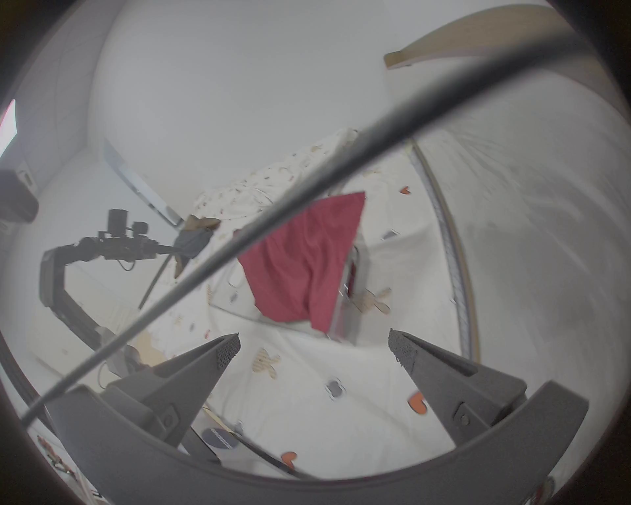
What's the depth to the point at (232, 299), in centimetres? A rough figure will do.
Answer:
It's about 53 cm away.
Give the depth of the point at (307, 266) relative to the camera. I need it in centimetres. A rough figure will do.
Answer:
Its depth is about 35 cm.
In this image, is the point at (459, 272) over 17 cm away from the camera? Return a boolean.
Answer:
true
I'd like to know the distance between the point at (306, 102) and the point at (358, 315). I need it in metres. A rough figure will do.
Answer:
They're about 1.16 m apart.
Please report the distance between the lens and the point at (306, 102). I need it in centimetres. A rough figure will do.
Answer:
82 cm, roughly.
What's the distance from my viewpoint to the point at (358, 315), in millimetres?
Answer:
It's 321 mm away.
